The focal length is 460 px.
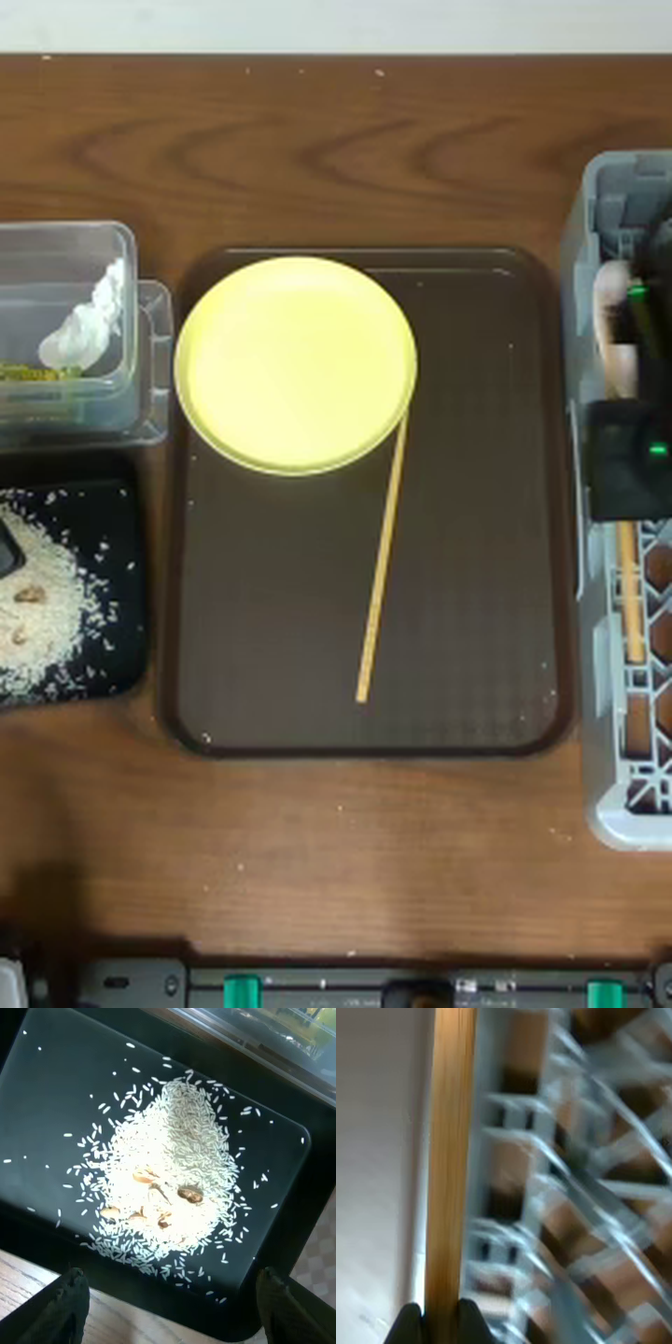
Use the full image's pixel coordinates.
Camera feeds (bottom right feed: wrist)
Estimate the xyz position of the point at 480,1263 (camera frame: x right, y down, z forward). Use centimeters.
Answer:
(-1.3, 4.5, 23.7)

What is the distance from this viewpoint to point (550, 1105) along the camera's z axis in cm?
22.7

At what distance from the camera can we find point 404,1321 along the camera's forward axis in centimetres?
8.0

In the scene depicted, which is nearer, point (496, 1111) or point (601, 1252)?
point (496, 1111)

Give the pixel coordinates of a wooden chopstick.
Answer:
(456, 1104)

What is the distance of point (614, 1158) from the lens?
23.3 cm

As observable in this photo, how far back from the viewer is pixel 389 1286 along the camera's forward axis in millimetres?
248

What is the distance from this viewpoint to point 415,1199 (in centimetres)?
23.9

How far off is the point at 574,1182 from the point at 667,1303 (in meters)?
0.075

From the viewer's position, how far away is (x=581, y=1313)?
9.97 inches

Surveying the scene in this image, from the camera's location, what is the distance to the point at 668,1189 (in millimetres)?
238

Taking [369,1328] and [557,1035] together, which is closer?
[557,1035]

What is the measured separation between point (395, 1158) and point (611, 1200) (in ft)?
0.363

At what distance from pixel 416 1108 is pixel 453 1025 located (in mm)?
154

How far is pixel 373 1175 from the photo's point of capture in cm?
23.6

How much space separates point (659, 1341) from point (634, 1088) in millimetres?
134

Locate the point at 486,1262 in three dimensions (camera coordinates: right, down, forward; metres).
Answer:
(-0.010, 0.044, 0.238)
